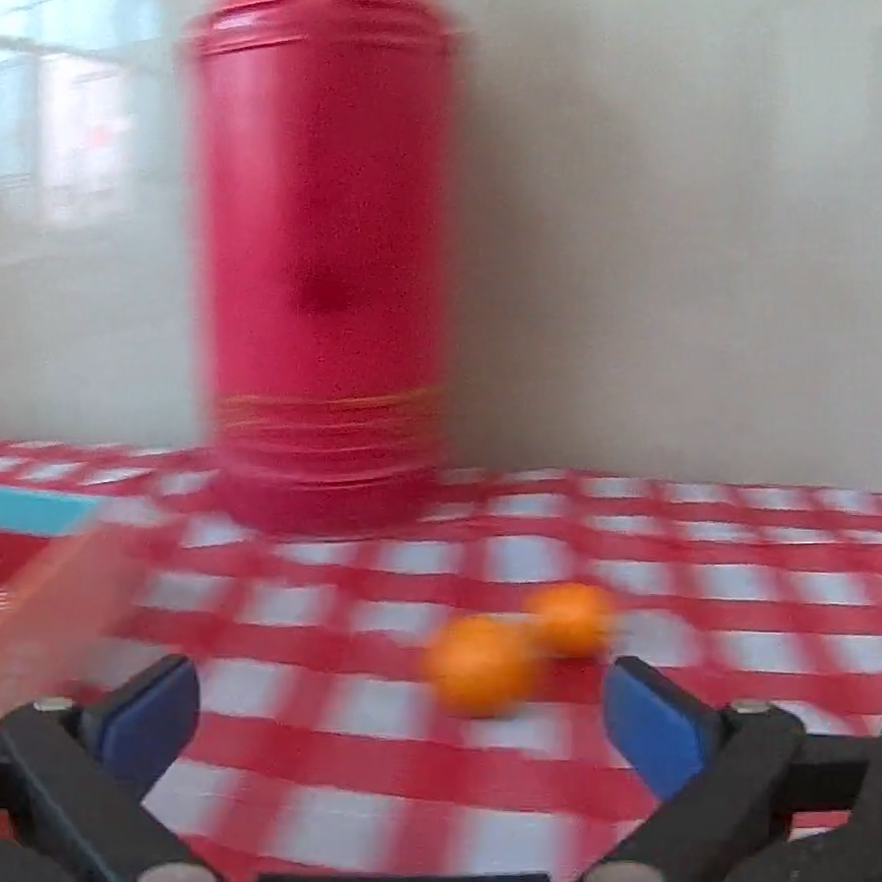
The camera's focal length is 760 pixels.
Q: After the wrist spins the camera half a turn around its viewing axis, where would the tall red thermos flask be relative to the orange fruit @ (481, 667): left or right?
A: right
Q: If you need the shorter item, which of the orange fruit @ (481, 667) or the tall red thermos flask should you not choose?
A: the tall red thermos flask
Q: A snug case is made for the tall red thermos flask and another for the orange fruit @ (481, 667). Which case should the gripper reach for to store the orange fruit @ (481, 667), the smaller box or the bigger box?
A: the smaller box
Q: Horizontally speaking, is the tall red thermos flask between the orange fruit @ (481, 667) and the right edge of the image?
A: no
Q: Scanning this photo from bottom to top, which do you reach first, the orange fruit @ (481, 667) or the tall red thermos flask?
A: the orange fruit
